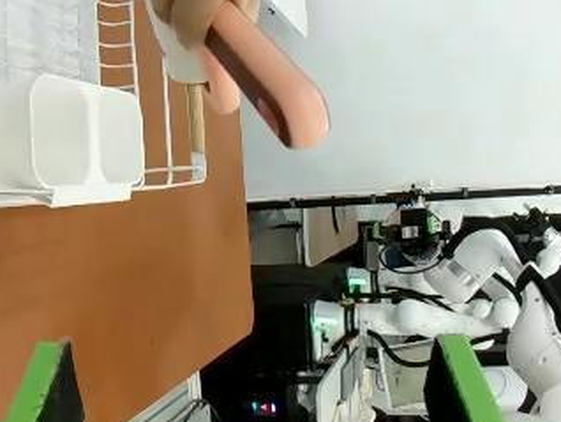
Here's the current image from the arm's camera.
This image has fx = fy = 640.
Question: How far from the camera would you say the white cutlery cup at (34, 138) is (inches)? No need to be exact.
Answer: Somewhere near 15 inches.

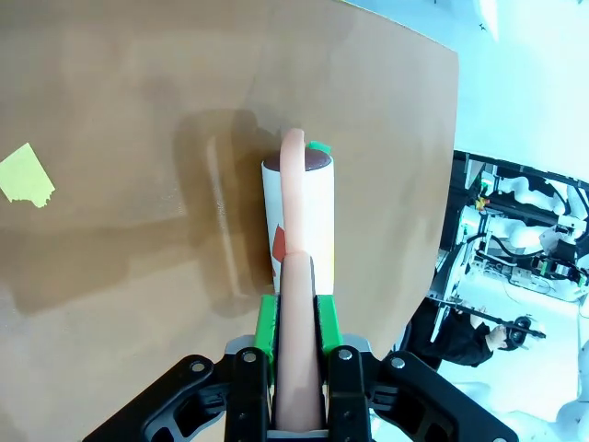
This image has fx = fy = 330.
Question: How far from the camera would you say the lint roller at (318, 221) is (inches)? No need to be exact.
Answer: Somewhere near 7 inches.

